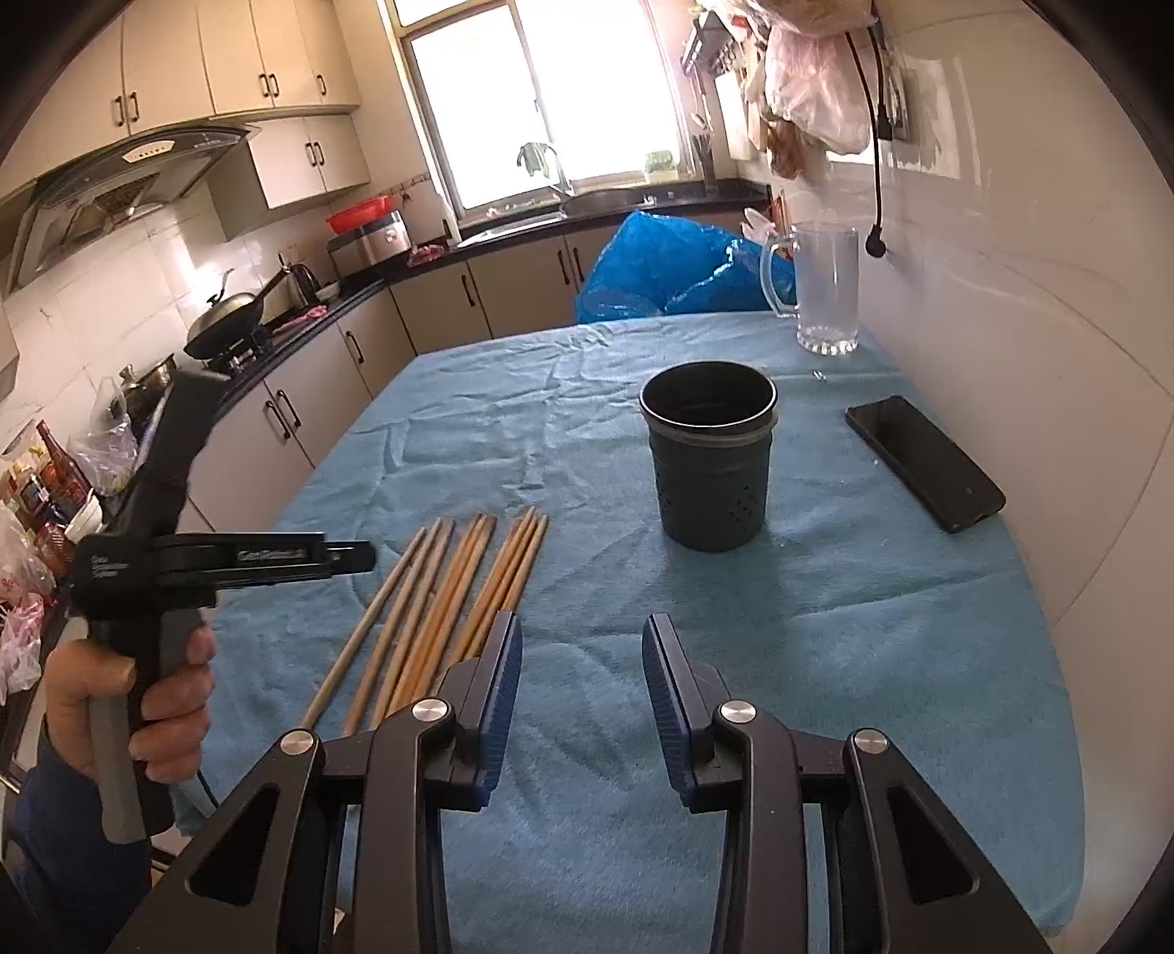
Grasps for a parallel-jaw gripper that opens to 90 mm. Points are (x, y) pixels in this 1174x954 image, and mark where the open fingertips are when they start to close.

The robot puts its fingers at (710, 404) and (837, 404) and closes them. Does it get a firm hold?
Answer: No

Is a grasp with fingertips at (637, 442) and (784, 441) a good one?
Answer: Yes

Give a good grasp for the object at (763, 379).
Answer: [[638, 432], [781, 429]]

